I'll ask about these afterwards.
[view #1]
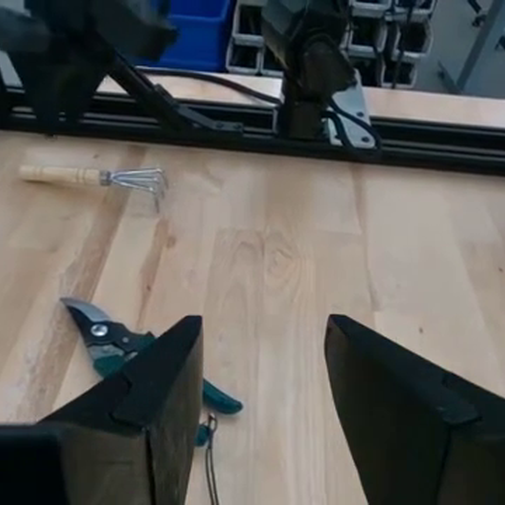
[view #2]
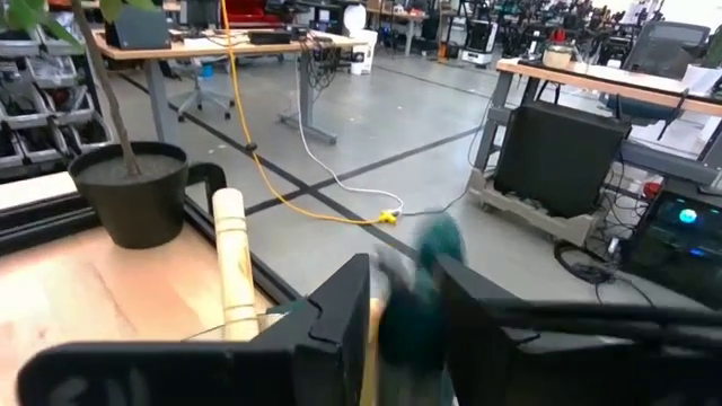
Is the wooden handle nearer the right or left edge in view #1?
Left

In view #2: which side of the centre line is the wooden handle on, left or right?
Left

